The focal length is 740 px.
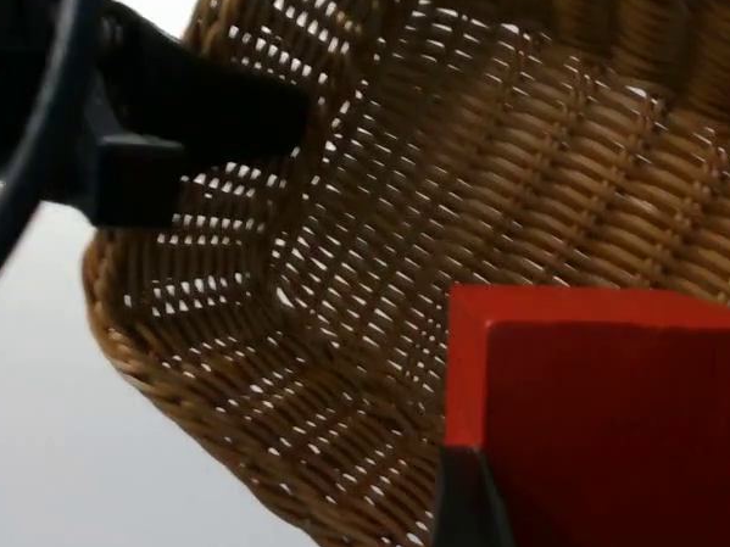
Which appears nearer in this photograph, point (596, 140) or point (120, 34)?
point (120, 34)

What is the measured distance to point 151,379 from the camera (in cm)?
23.6

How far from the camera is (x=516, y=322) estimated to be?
118mm

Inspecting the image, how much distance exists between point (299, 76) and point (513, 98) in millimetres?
79

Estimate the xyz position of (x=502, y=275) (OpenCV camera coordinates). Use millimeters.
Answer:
(51, 1, 275)

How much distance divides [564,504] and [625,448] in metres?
0.01

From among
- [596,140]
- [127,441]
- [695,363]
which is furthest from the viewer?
[127,441]

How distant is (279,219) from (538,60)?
0.378 feet

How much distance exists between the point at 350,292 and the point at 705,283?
0.420ft

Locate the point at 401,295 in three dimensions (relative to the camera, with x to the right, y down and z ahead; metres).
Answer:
(0.014, 0.009, 0.290)

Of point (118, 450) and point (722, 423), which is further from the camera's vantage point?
point (118, 450)

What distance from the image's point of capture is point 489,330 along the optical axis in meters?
0.12

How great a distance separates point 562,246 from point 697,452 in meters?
0.15

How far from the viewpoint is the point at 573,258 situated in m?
0.26

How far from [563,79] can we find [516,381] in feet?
0.60

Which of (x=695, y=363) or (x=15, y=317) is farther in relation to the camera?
(x=15, y=317)

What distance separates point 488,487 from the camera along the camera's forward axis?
101mm

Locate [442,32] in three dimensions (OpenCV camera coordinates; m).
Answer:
(0.030, -0.093, 0.292)

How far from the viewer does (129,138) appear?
172mm

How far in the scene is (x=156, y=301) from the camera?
0.870ft

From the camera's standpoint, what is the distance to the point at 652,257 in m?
0.25

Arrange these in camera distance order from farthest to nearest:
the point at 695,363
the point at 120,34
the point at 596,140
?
1. the point at 596,140
2. the point at 120,34
3. the point at 695,363

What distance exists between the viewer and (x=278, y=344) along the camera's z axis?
29.2cm
